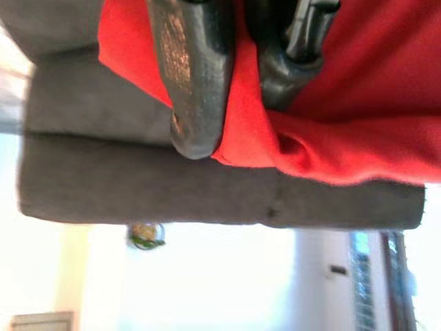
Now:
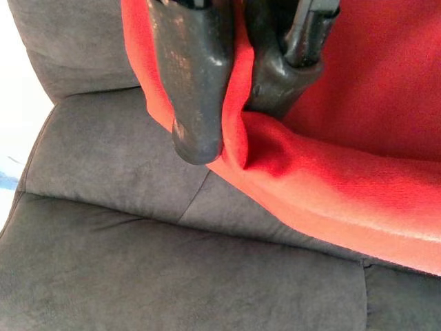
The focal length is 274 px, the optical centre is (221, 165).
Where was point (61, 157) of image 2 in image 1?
[52, 106]
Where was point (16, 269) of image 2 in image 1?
[41, 179]
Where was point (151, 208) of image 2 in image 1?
[121, 136]
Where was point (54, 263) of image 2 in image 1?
[64, 173]
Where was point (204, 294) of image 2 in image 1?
[161, 186]
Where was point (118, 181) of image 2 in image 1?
[95, 119]
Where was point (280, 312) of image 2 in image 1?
[211, 194]
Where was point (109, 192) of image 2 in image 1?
[90, 127]
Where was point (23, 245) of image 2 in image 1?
[42, 165]
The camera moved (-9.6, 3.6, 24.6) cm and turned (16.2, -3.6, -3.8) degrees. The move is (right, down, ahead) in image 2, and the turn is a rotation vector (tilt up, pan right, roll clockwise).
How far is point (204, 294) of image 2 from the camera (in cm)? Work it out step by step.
Same point in image 1: (161, 186)
Lens distortion: small
With the camera's turn undone = (161, 186) rotated by (-16.2, 3.6, 3.8) degrees = (172, 263)
Shift in x = 172 - 204 = -32 px
Pixels from centre = 172 - 221 = -49 px
Depth = (focal length · move right - pixels from centre · move ahead) / shift = (274 · (-9.6) - (-49) · 24.6) / (-32) = (-2630.4 - (-1205.4)) / (-32) = -1425 / (-32) = 44.5 cm
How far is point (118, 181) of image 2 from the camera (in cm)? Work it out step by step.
Same point in image 1: (95, 119)
Lens distortion: small
With the camera's turn undone = (95, 119) rotated by (-16.2, 3.6, 3.8) degrees = (117, 190)
Shift in y = 190 - 181 = 9 px, too small to triangulate
Depth ≈ 46.2 cm
